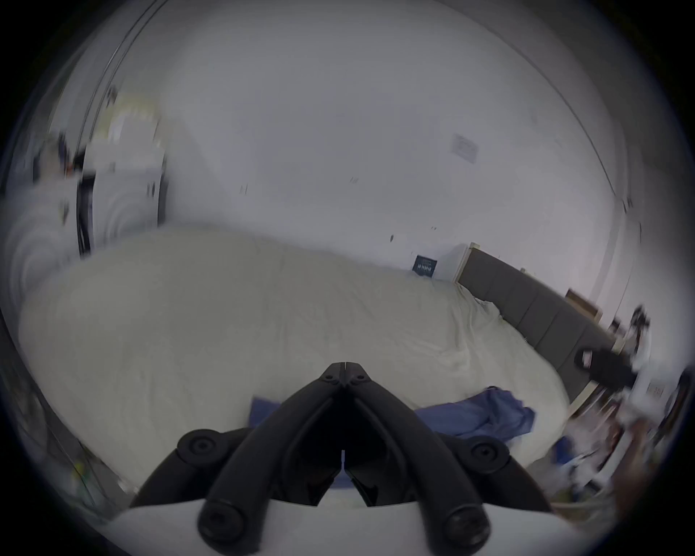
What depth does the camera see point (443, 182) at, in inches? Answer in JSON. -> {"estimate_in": 46.7}
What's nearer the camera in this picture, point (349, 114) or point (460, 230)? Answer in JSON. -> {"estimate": "point (349, 114)"}
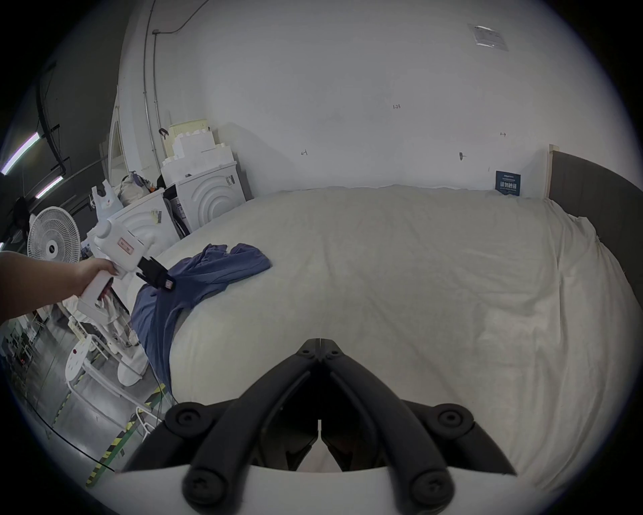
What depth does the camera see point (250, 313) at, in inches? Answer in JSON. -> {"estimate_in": 13.4}
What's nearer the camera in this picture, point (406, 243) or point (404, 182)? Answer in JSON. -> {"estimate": "point (406, 243)"}
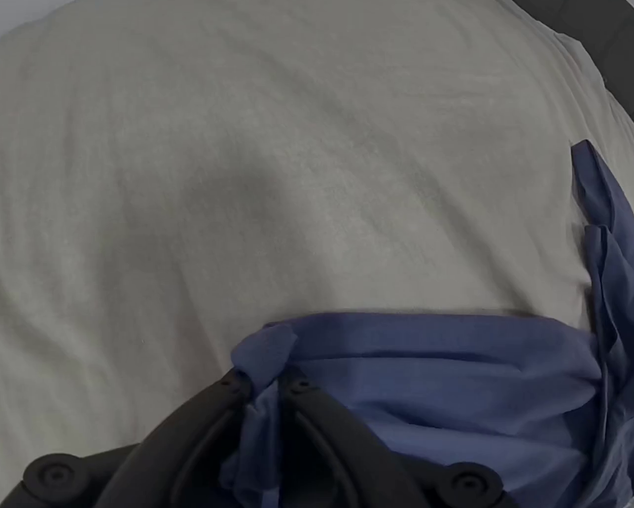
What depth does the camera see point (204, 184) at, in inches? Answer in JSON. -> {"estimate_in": 5.3}
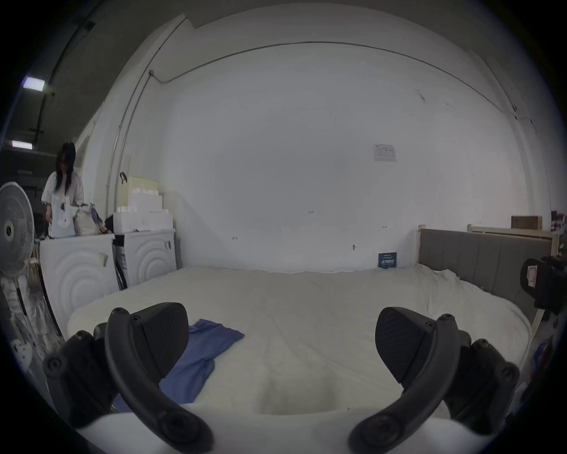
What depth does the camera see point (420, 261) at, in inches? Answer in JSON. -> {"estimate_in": 40.5}
